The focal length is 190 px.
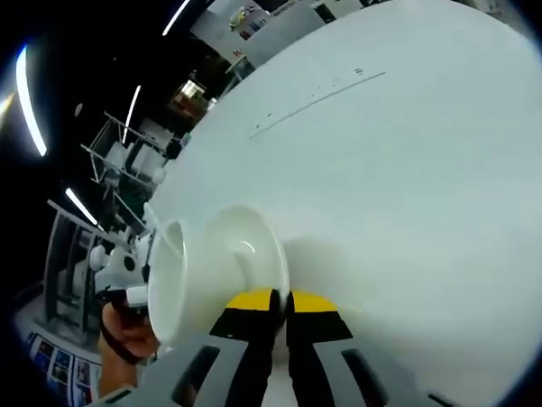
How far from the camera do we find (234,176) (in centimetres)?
36.2

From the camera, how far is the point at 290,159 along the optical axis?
0.855 ft

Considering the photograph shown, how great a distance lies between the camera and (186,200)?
53.7 cm

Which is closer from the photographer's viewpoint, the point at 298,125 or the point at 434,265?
the point at 434,265

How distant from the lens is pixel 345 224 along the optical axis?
0.163 m

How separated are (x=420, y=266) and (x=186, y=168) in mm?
822

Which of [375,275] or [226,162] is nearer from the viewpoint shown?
[375,275]

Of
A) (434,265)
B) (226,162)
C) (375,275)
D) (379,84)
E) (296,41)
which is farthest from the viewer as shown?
(296,41)

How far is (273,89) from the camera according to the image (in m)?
0.444

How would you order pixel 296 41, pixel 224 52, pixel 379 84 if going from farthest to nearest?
pixel 224 52
pixel 296 41
pixel 379 84

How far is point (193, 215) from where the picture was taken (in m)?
0.441

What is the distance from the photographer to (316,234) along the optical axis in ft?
0.593

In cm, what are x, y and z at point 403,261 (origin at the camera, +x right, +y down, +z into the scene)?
(9.8, 4.4, 11.3)

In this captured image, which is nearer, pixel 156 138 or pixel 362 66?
pixel 362 66

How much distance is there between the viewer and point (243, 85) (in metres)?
0.757

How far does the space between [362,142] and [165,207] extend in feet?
2.682

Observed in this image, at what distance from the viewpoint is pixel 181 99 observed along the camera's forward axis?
457.7 centimetres

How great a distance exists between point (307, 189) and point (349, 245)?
85mm

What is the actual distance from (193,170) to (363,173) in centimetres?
60.2

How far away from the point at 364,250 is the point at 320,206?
69 millimetres

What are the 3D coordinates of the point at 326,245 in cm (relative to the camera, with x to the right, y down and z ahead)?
(5.1, 3.9, 16.7)

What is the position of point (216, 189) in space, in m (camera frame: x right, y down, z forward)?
(-0.117, -0.031, 0.401)

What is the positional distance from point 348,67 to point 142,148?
9.050 ft
